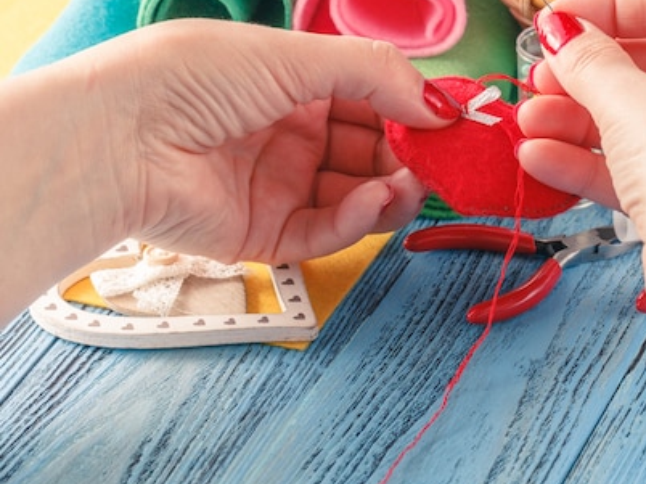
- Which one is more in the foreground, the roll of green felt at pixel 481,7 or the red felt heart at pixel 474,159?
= red felt heart
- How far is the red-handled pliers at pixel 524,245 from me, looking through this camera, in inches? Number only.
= 35
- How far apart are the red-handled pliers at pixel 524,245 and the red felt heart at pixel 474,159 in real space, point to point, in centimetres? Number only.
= 6
